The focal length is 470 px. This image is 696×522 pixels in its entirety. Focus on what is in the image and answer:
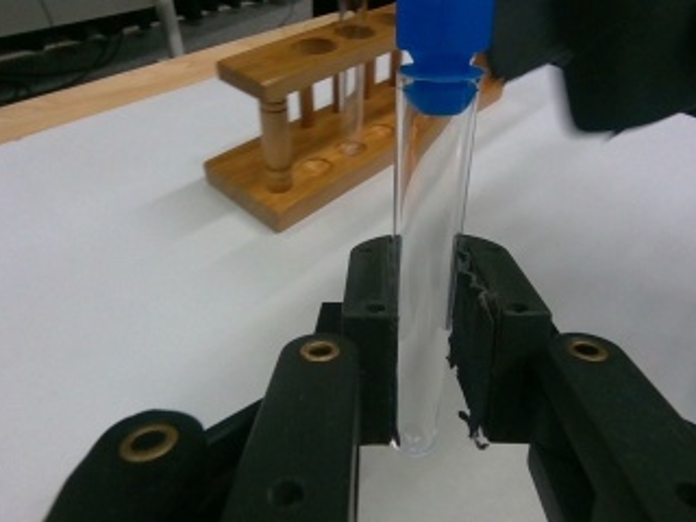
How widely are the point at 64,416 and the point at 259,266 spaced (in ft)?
0.342

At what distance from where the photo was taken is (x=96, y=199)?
284mm

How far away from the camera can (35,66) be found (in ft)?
5.881

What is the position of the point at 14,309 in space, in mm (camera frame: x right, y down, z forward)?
(-153, 23, 227)

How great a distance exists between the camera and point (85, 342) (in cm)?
21.4

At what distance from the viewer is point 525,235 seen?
10.49 inches

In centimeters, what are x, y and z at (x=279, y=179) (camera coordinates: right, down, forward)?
(-3.7, -4.4, 26.1)

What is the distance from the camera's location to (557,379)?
0.066 metres

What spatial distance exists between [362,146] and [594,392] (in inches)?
10.10

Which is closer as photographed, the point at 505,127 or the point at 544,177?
the point at 544,177

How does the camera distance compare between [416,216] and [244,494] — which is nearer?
[244,494]

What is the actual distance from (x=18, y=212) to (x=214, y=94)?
0.165 meters

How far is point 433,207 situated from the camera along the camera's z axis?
0.077 metres

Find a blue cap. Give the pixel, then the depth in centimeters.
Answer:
[442,90], 6.5 centimeters

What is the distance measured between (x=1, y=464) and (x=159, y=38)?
2.189 meters

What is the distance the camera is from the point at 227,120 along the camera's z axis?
1.147ft

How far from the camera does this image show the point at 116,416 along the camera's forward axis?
19.0 cm

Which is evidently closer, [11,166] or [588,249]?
[588,249]
